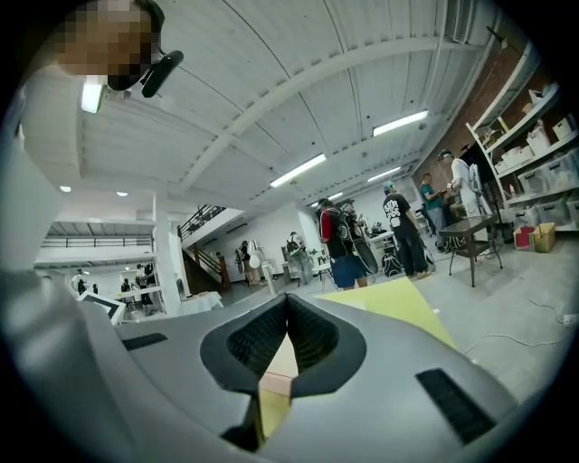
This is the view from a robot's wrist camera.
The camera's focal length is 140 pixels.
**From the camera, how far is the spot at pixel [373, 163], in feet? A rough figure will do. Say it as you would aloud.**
twelve feet

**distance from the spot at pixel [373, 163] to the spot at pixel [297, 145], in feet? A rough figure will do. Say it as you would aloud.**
ten feet

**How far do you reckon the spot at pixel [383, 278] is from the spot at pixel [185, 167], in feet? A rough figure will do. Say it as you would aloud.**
fourteen feet

